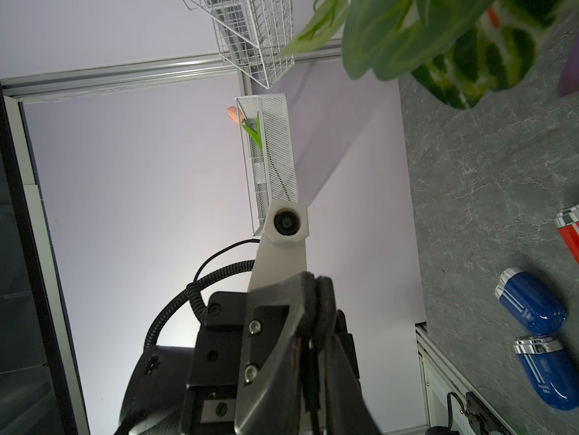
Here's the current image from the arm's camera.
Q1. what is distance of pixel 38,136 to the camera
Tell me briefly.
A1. Relative to the camera, pixel 38,136 sits at a depth of 26.7 in.

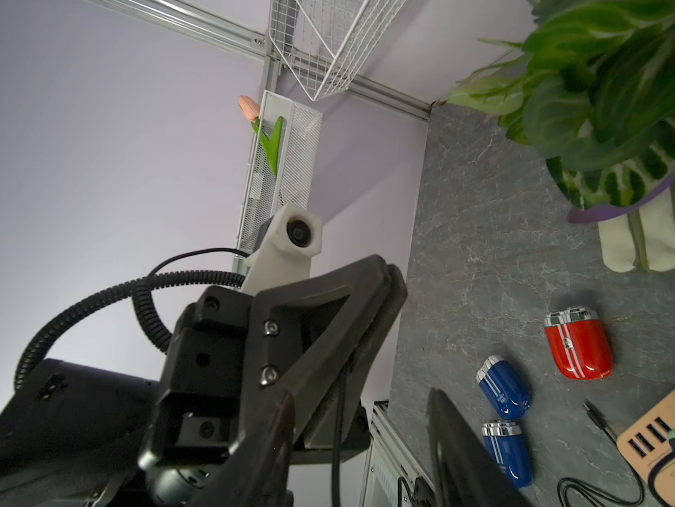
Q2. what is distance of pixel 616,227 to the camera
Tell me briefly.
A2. Relative to the camera, pixel 616,227 sits at a depth of 11.1 in.

